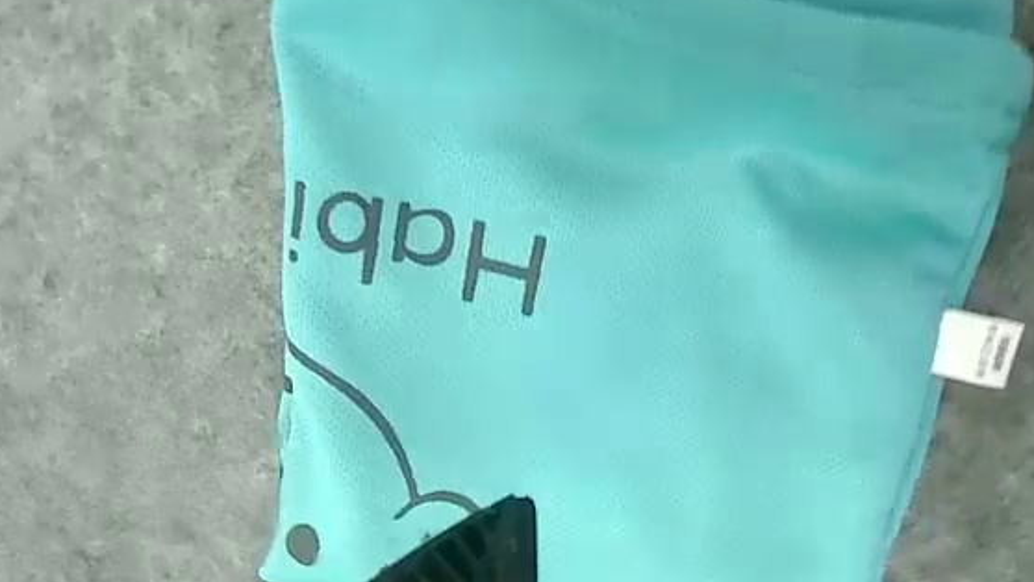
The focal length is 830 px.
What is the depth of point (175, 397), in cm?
22.4
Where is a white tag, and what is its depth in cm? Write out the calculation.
Position in the image: (975, 347)
Endpoints: (938, 341), (1014, 356)
Size in the image = √((1014 − 938)² + (356 − 341)²) = 77 px
Actual size ≈ 1.8 cm
Depth = focal length × actual size / size in the image = 830 × 1.8 / 77 = 19.4 cm
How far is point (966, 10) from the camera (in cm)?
17.4
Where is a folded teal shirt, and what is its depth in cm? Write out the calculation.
Position in the image: (671, 299)
Endpoints: (283, 289), (959, 305)
Size in the image = √((959 − 283)² + (305 − 289)²) = 676 px
Actual size ≈ 16.3 cm
Depth = focal length × actual size / size in the image = 830 × 16.3 / 676 = 20.0 cm
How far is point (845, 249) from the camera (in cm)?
19.1
